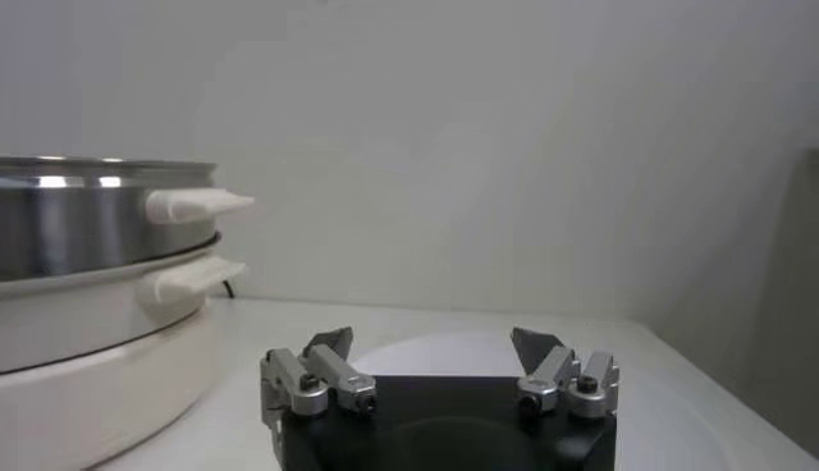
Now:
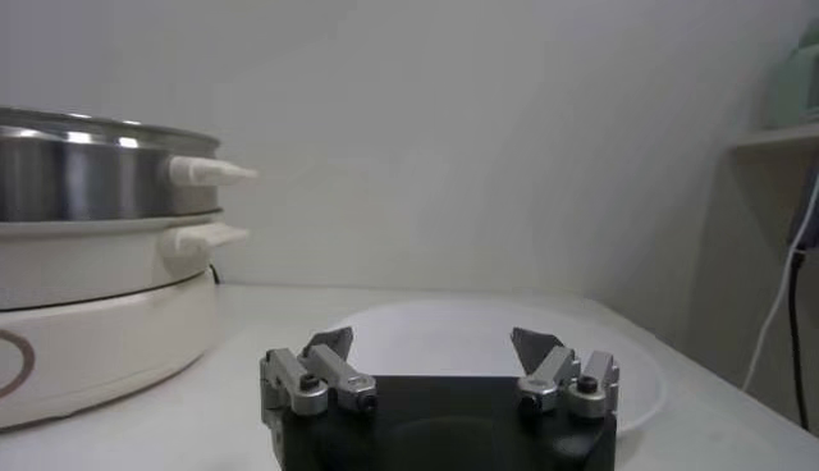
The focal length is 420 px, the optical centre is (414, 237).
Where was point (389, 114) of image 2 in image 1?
[413, 119]
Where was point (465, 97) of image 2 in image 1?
[497, 100]
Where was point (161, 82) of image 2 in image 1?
[173, 87]
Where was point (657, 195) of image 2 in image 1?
[718, 210]
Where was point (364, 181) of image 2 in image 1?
[384, 192]
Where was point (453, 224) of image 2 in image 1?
[482, 240]
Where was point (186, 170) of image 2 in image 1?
[164, 210]
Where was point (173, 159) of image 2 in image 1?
[149, 197]
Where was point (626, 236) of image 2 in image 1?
[679, 255]
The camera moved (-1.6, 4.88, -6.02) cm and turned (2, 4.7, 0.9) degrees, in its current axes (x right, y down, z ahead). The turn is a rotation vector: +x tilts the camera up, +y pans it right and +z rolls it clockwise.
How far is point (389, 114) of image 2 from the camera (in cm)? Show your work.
Same point in image 1: (413, 119)
Lens distortion: small
Without the rotation = (413, 119) rotated by (-2, -4.7, -0.9) degrees = (377, 135)
Parallax in y = 135 - 114 = 21 px
Pixels from centre = 135 - 237 = -102 px
Depth = (focal length × move down - pixels from centre × move ahead) / parallax = (420 × 4.88 - (-102) × (-6.02)) / 21 = (2049.6 - 614.04) / 21 = 1435.56 / 21 = 68.4 cm
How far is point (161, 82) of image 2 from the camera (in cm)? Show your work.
Same point in image 1: (173, 87)
Lens distortion: small
Without the rotation = (173, 87) rotated by (-2, -4.7, -0.9) degrees = (126, 100)
Parallax in x = 126 - 161 = -35 px
Pixels from centre = 126 - 414 = -288 px
Depth = (focal length × move right - pixels from centre × move ahead) / parallax = (420 × (-1.6) - (-288) × (-6.02)) / (-35) = (-672 - 1733.76) / (-35) = -2405.76 / (-35) = 68.7 cm
